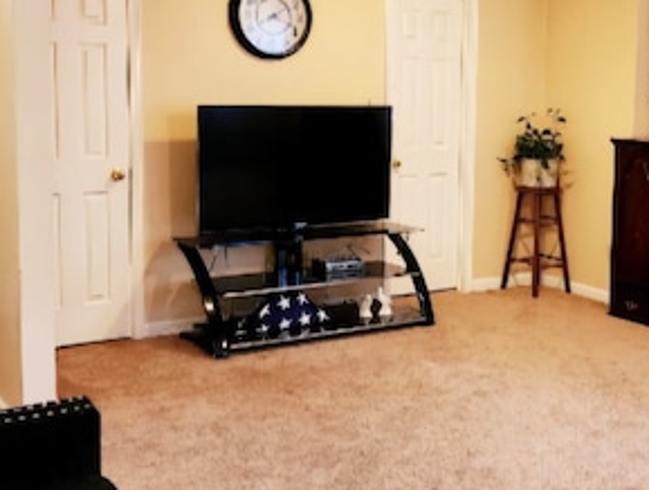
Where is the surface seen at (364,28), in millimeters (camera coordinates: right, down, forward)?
(255, -1352, 5892)

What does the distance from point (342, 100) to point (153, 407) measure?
236 centimetres

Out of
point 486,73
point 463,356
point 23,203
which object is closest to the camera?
point 23,203

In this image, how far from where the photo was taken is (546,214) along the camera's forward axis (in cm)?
660

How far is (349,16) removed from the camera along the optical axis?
5.83 m

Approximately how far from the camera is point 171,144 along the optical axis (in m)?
5.46

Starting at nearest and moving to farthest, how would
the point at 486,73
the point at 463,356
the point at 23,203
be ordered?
1. the point at 23,203
2. the point at 463,356
3. the point at 486,73

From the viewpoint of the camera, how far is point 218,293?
17.1 ft

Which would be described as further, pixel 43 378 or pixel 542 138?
pixel 542 138

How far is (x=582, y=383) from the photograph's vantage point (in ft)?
15.0

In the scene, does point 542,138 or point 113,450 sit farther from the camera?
point 542,138

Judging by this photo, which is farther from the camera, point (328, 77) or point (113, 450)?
point (328, 77)

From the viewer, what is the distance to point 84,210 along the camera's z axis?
5333 millimetres

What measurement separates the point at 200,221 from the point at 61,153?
0.79m

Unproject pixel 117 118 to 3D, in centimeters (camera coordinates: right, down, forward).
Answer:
(-109, -69, 533)

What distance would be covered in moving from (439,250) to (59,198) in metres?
2.46

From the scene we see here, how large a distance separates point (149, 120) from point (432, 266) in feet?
7.03

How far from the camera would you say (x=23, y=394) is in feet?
13.2

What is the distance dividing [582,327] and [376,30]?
2.25m

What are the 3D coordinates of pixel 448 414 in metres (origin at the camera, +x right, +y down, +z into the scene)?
(0.55, 0.75, 4.19)

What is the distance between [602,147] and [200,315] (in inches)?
110

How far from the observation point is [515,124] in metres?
6.53

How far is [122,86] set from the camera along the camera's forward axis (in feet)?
17.4
